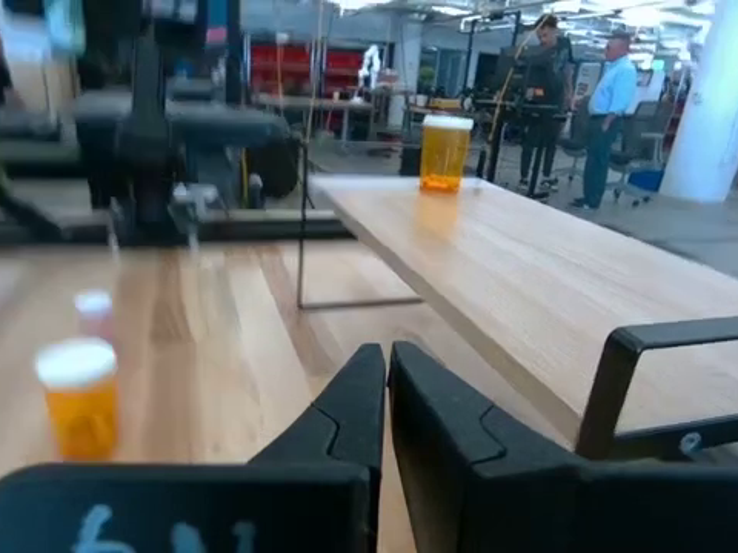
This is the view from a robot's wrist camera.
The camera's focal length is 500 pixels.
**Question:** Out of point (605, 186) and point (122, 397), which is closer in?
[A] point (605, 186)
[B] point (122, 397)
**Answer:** [B]

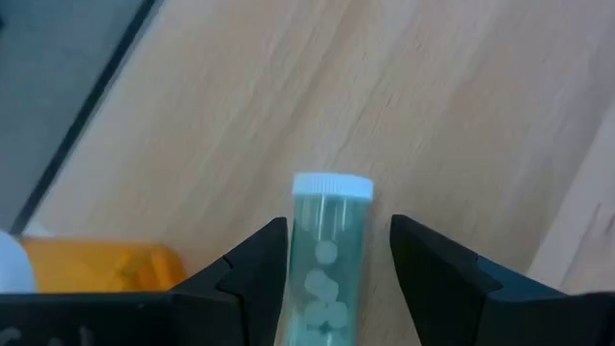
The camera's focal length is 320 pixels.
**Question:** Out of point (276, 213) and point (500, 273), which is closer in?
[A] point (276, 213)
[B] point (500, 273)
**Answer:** [B]

